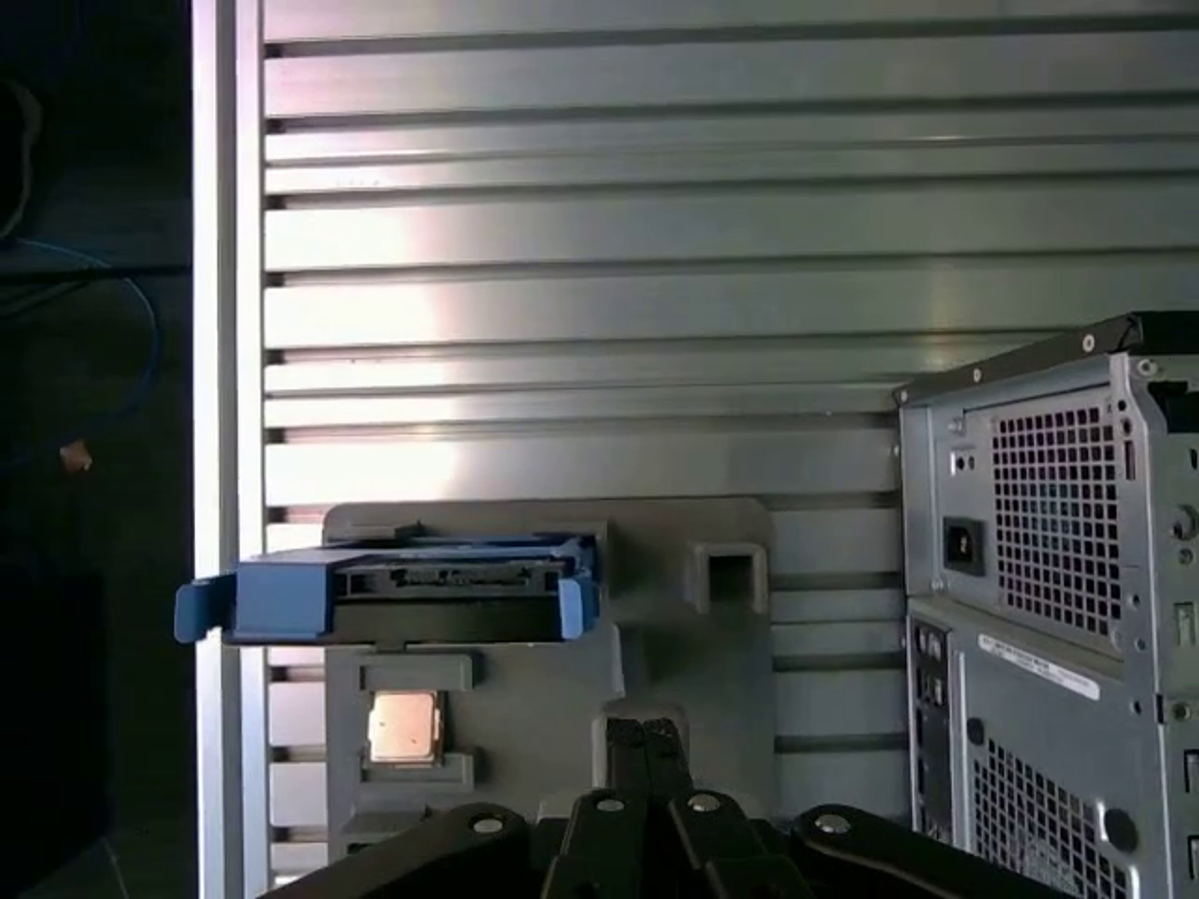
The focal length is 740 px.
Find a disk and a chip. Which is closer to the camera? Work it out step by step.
Disk: at (403, 587), depth ≈ 21.3 cm
Chip: at (398, 727), depth ≈ 34.7 cm
Comparison: 21.3 < 34.7
Closer to the camera: disk
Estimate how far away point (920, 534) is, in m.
0.35
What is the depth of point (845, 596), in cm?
36.2
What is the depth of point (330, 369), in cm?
37.0
